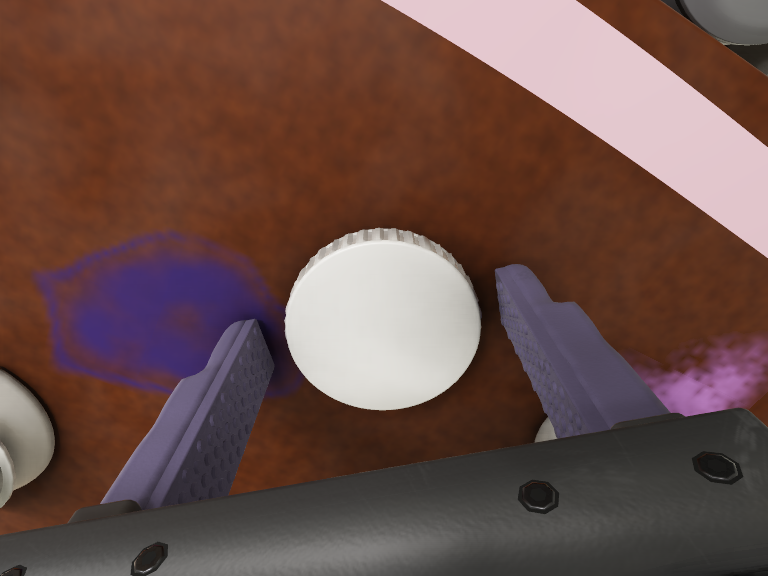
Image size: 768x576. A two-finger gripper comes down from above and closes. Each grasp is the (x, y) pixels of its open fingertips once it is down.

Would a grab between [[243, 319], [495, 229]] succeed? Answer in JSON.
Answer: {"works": false, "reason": "blocked"}

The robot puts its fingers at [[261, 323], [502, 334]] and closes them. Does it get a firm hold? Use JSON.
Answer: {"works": false, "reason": "blocked"}

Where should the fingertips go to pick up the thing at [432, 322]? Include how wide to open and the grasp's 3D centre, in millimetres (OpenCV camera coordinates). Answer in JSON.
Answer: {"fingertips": [[300, 210], [472, 389]], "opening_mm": 88, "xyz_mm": [4, 7, 151]}

